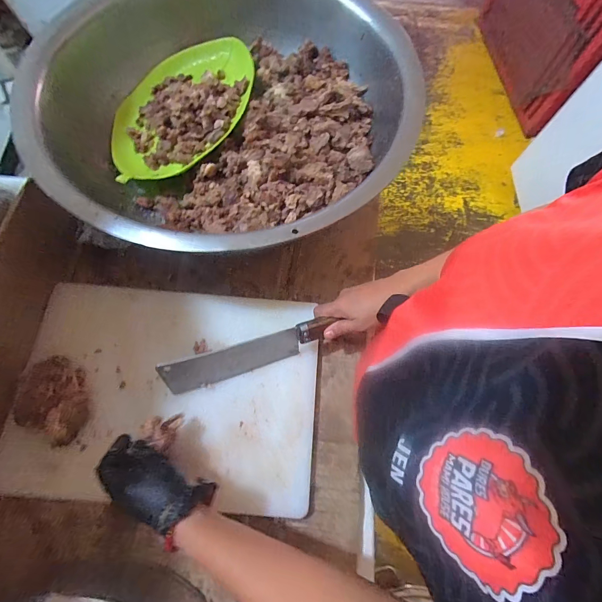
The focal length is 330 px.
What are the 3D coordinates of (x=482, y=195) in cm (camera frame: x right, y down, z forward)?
(89.6, -52.3, 164.4)

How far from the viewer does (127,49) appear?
2.959 ft

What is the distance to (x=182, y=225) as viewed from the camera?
2.005 ft

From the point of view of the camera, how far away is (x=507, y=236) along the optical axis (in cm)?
22.9

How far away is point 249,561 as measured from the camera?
319mm

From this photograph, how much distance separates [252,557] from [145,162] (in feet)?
2.156

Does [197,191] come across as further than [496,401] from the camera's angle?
Yes

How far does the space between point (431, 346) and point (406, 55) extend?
1.762 ft

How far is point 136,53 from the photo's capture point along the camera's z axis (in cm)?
91.7

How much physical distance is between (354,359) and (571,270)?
14.96 inches

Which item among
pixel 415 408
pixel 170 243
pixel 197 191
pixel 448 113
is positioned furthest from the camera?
pixel 448 113

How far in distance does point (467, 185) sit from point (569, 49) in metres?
0.594

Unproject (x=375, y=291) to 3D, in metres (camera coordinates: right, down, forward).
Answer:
(0.102, -0.013, 0.453)

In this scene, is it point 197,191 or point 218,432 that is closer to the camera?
point 218,432

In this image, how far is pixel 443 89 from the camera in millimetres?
1898

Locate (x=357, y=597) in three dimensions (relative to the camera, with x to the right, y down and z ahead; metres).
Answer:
(0.051, 0.267, 0.299)

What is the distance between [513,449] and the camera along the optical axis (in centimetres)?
15.6

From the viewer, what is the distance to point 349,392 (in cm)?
52.6

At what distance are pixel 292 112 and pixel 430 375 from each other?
57.9cm

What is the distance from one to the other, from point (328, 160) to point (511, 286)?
0.444 meters

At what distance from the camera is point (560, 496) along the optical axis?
134 mm

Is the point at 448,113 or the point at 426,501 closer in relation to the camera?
the point at 426,501

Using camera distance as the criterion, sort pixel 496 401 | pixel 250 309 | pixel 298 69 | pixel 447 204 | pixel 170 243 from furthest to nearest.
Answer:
pixel 447 204 > pixel 298 69 > pixel 250 309 > pixel 170 243 > pixel 496 401
